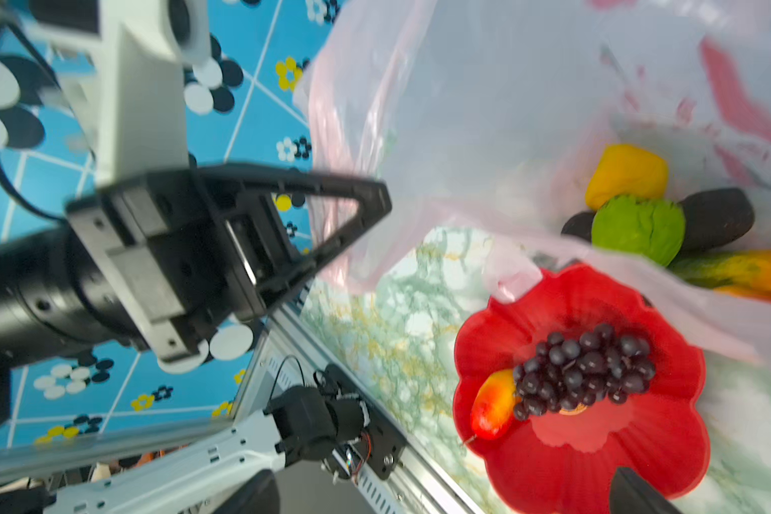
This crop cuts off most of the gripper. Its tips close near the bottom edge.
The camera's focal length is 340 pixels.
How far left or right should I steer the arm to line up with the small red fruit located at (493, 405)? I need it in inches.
right 2.5
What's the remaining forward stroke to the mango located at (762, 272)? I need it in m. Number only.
0.194
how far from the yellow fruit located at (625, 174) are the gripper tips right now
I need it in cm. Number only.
33.0
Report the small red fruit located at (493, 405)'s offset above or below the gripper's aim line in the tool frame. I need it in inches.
down 7.2
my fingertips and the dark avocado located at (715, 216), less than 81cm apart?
Yes.
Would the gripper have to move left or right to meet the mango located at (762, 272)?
right
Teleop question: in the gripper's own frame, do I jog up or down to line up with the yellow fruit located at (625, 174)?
up
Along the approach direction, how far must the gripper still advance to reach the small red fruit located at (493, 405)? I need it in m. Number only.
0.226
